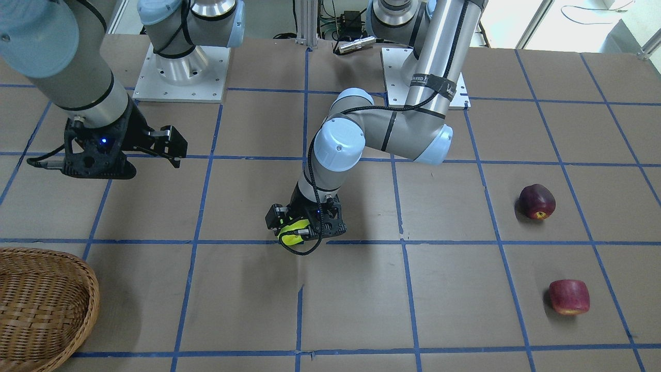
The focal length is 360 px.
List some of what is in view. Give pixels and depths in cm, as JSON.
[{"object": "aluminium frame post", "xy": [307, 10], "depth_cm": 108.8}, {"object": "dark red apple", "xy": [534, 201], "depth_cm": 86.5}, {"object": "wicker basket", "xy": [49, 300], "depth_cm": 74.3}, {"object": "bright red apple", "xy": [568, 297], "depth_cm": 75.4}]
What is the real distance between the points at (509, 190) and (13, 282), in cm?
117.1
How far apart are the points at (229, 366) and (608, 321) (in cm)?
82.4
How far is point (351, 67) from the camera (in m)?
1.142
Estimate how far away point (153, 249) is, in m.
0.829
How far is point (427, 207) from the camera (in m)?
0.912
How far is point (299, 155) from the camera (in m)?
0.976
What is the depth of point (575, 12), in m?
2.676
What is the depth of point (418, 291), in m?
0.805
